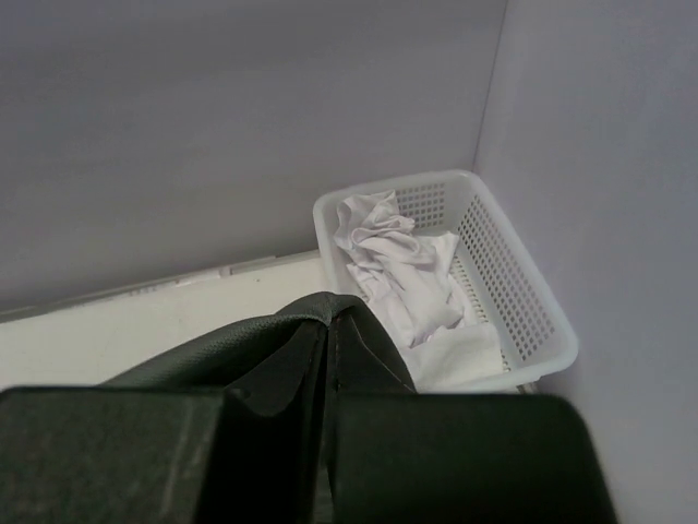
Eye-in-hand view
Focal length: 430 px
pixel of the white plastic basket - column 507, row 289
